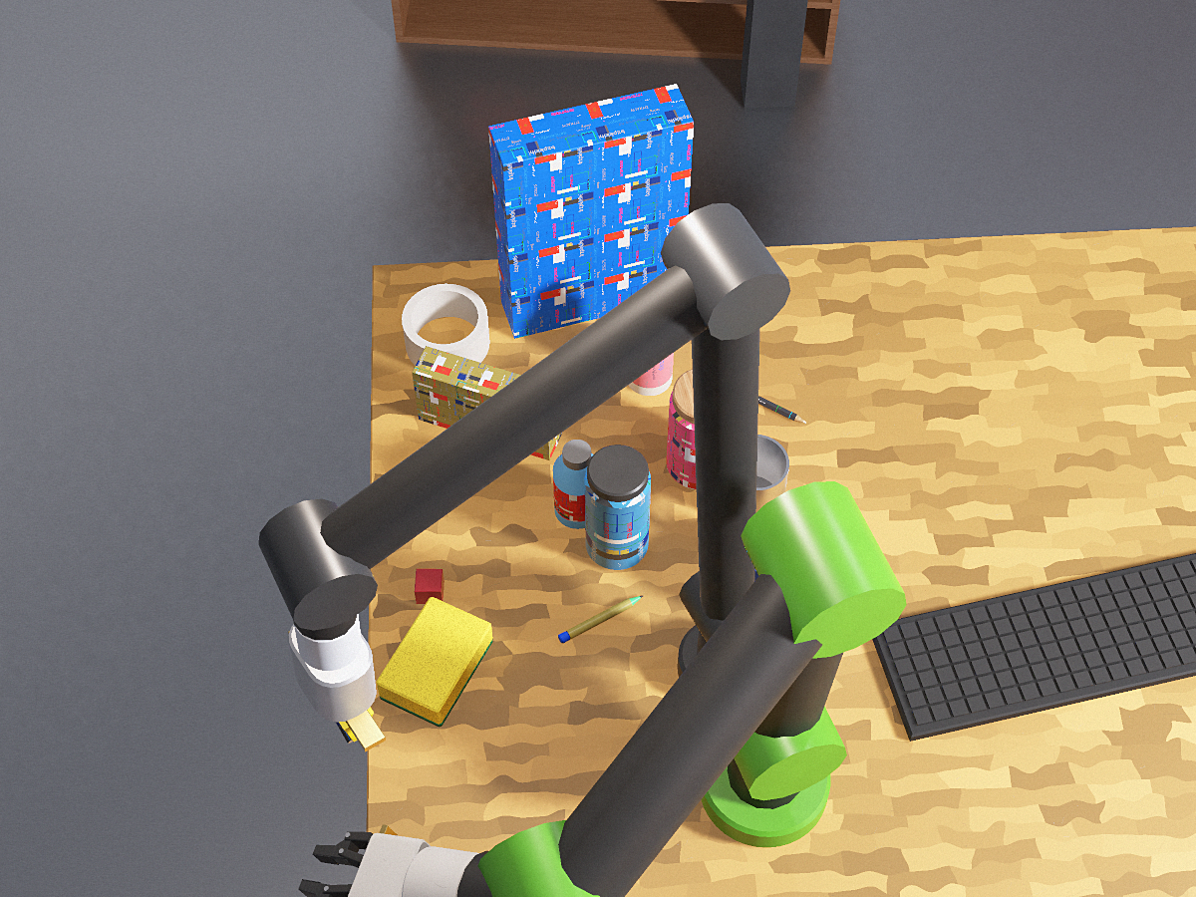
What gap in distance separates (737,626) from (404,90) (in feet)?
7.203

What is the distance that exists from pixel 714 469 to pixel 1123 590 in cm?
62.2

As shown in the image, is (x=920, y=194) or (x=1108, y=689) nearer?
(x=1108, y=689)

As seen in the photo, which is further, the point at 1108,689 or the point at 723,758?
the point at 1108,689

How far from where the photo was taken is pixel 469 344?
2066 millimetres

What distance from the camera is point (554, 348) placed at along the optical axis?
2122 millimetres

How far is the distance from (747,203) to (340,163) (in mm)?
736

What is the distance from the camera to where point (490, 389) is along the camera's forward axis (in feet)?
6.488

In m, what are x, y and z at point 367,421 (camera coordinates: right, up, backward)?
(-0.378, 0.045, -3.026)

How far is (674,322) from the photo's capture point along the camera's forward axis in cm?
131.6

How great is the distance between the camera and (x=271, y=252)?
10.576 ft

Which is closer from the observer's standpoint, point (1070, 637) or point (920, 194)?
point (1070, 637)

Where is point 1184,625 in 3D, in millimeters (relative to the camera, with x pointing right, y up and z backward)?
(604, -182, -1904)

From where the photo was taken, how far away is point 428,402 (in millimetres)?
2029

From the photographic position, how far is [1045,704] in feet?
6.093

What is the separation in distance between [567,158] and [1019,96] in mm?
1762

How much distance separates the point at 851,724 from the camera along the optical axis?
1861 millimetres
